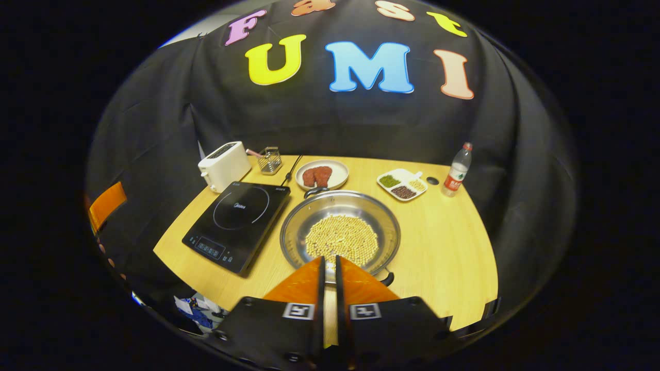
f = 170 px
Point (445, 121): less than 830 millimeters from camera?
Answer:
yes
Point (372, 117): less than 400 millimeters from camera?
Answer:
no
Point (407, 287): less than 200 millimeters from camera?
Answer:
no
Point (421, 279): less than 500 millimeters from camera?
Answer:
yes
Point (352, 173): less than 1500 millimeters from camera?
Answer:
yes
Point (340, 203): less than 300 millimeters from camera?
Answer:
no
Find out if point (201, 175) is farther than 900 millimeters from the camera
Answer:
no
